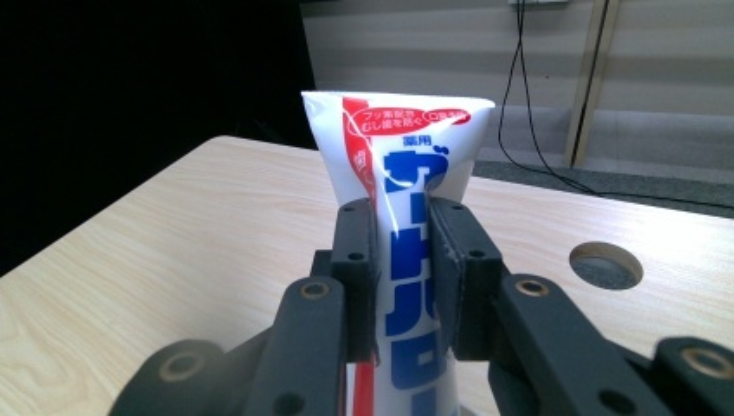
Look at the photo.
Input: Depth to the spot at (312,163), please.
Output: 48 cm
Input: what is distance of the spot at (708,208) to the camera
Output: 122 cm
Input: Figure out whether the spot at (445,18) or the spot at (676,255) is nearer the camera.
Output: the spot at (676,255)
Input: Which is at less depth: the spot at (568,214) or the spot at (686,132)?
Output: the spot at (568,214)
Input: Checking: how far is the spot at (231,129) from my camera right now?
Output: 118 cm
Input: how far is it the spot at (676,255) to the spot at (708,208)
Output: 127 cm
